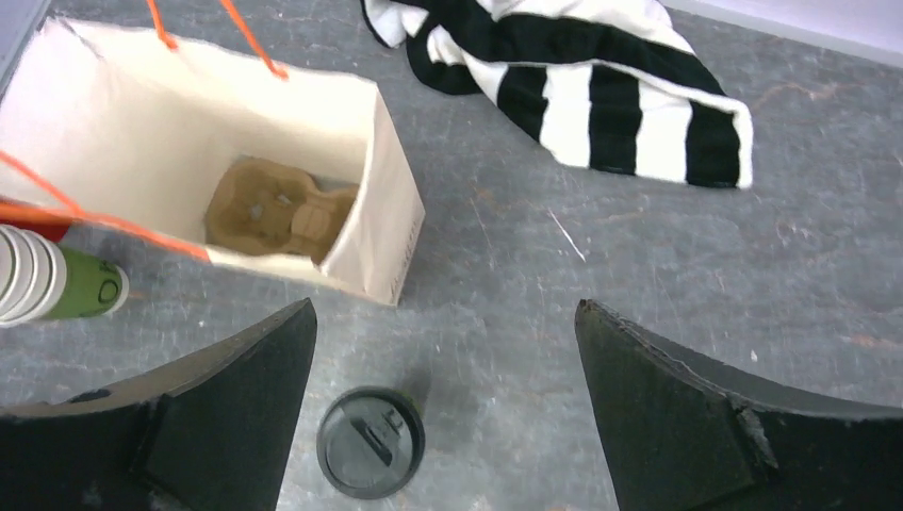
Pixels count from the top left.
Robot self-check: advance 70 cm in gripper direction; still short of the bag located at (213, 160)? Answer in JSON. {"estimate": false}
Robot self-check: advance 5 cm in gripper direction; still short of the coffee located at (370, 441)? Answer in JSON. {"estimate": false}
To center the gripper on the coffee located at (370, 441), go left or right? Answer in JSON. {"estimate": "left"}
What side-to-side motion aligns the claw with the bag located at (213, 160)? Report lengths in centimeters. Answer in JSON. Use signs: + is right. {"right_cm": -23.1}
